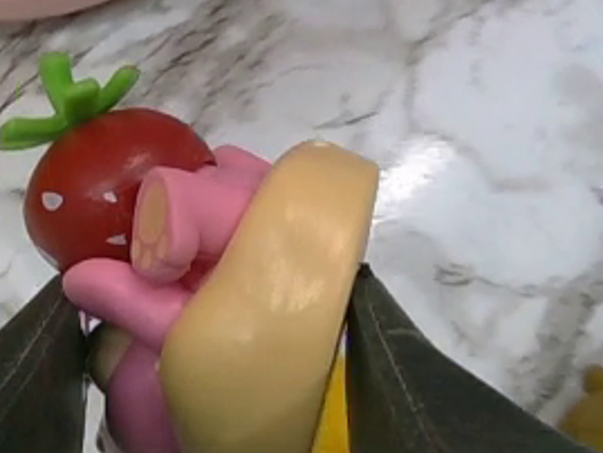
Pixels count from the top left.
Looking at this photo, would you say the spot at pixel column 583, row 151 is nearer to the camera than the spot at pixel column 68, row 407? Return a boolean.
Answer:
False
What's the depth of the spot at pixel column 205, row 200 in this frame?
Answer:
4.6 inches
Which has the larger distance to the camera, the spot at pixel column 310, row 317 or the spot at pixel column 153, row 1?
Answer:
The spot at pixel column 153, row 1
